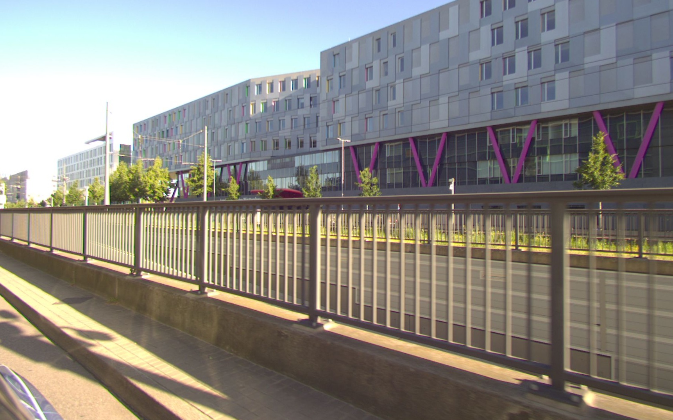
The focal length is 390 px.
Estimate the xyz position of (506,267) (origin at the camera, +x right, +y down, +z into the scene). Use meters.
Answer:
(4.20, 1.39, 9.62)

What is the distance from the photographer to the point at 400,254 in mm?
11739

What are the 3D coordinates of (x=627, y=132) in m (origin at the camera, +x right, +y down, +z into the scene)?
(28.68, -7.48, 38.11)

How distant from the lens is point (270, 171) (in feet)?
246

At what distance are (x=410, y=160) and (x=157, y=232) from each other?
169ft

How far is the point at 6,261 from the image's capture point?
1066 centimetres

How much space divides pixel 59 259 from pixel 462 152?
47.4 metres

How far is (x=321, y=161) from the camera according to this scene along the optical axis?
65.7 m

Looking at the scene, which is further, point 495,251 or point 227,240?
point 227,240

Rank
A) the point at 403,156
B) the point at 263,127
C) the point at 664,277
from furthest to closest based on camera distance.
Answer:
the point at 263,127, the point at 403,156, the point at 664,277

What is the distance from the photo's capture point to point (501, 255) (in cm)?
978

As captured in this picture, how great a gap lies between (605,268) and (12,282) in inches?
461

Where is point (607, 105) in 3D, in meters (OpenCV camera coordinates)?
(26.59, -9.96, 37.89)

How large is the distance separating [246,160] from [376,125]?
32.8 meters

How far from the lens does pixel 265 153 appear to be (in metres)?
76.8

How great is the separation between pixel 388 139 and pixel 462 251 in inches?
1825

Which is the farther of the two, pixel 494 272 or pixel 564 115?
pixel 564 115

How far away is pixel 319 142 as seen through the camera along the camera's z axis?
212 ft

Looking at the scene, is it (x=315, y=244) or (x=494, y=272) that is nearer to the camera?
(x=494, y=272)

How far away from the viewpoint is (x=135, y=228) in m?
5.60

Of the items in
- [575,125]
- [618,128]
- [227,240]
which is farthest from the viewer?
[575,125]

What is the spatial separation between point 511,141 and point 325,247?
38815mm

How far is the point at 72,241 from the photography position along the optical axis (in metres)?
7.70
